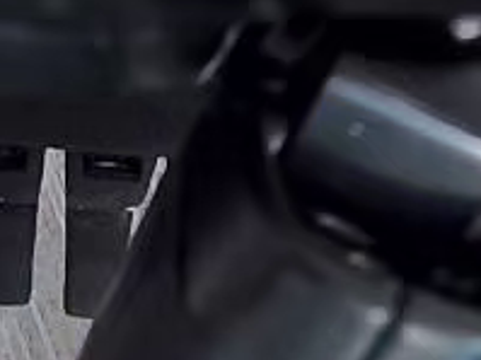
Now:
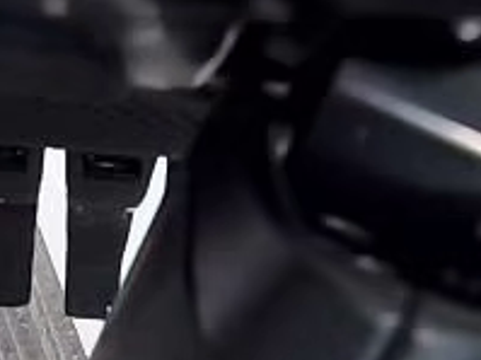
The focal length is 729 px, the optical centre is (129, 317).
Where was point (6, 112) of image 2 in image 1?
on the gripper
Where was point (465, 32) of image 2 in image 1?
on the gripper
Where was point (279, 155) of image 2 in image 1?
on the gripper
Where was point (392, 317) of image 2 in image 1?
on the gripper
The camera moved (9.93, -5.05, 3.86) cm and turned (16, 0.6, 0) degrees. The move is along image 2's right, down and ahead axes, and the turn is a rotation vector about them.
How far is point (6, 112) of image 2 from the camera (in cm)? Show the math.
Same point in image 1: it moves with the camera, so can't triangulate
Estimated depth ≈ 7.2 cm
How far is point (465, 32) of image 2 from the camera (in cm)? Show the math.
Same point in image 1: it moves with the camera, so can't triangulate
Estimated depth ≈ 5.2 cm
